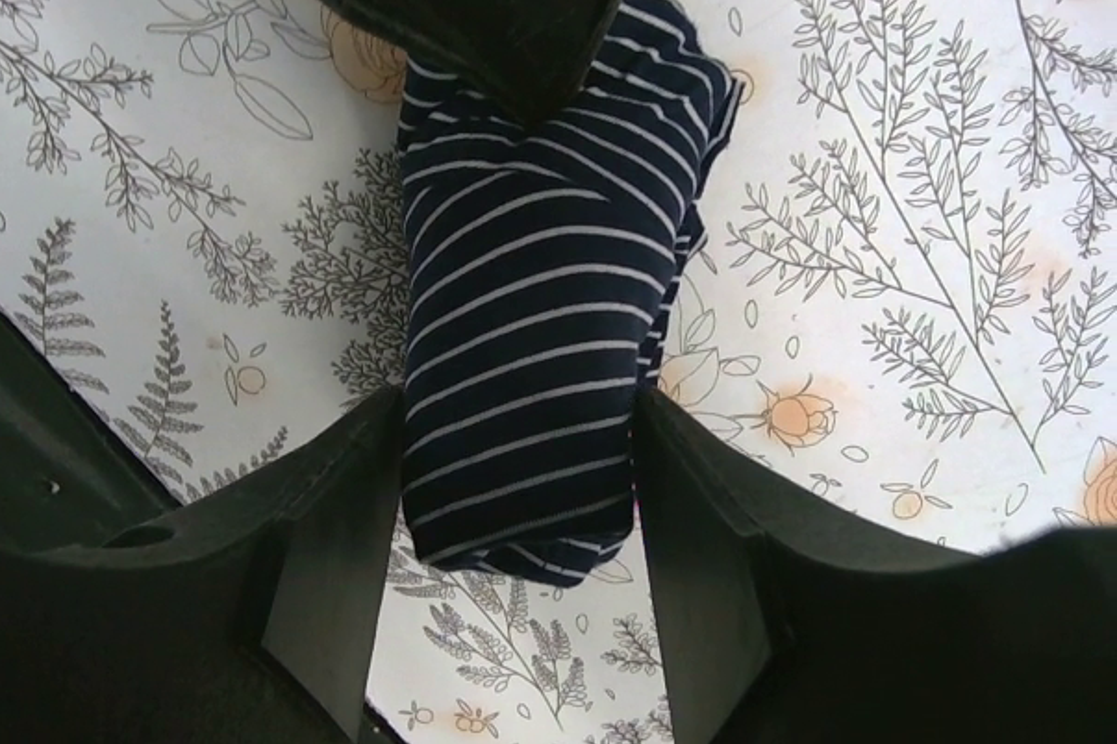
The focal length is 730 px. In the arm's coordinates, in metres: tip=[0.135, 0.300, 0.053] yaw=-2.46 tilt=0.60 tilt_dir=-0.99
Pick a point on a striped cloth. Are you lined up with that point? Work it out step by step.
Striped cloth: pixel (554, 234)
Where the gripper would land if it went straight down: (518, 405)
Offset right in the image: about 0.006 m
Offset up in the image: about 0.036 m
Image right, in the arm's axes = (cos(yaw), sin(yaw)) = (cos(-2.46), sin(-2.46)) = (-0.777, -0.630)
Image up, in the arm's axes = (-sin(yaw), cos(yaw)) = (0.630, -0.777)
Move = offset right * image right + offset up * image up = 0.006 * (-0.777, -0.630) + 0.036 * (0.630, -0.777) = (0.018, -0.032) m
Goal = tip + move = (0.135, 0.300) + (0.018, -0.032) = (0.153, 0.268) m
Distance to move = sqrt(0.018^2 + (-0.032)^2) = 0.037 m
Lined up (within 0.02 m)? 0.037 >= 0.02, so no
